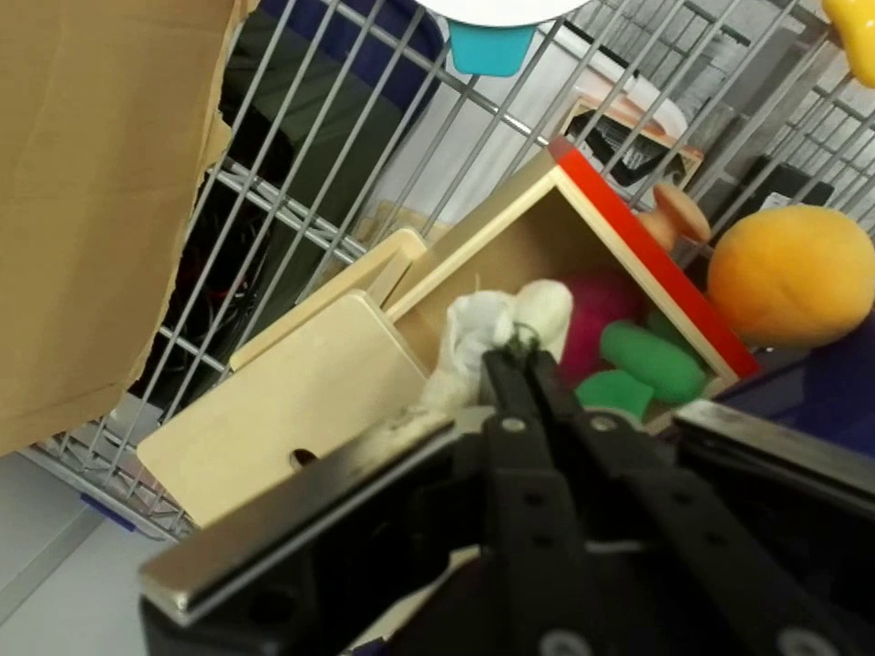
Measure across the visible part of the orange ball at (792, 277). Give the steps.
Real size ≈ 6.2 cm
Opposite edges: (792, 205), (792, 347)
Size in the image = 347 − 205 = 142 px
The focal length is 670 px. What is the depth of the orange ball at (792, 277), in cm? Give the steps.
Depth = focal length × real size / size in the image = 670 × 6.2 / 142 = 29.3 cm
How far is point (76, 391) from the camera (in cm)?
42.7
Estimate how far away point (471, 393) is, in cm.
16.9
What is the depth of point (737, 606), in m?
0.075
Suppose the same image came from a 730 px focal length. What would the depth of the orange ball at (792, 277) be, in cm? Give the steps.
Depth = focal length × real size / size in the image = 730 × 6.2 / 142 = 31.9 cm
